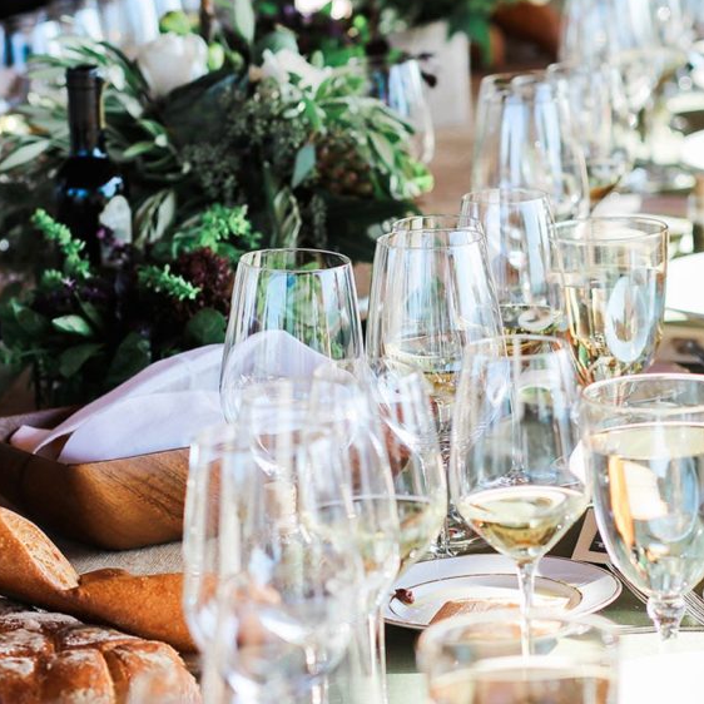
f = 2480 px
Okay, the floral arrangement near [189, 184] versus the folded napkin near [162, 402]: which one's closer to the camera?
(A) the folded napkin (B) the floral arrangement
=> A
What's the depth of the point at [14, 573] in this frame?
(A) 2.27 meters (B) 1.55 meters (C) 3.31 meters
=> B
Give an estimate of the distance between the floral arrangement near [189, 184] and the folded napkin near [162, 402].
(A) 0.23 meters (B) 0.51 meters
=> B
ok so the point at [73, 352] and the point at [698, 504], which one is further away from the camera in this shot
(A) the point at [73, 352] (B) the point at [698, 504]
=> A
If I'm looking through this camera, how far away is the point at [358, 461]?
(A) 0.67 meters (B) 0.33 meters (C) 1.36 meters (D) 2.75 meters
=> C
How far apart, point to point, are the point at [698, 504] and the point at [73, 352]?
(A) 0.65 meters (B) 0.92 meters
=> A
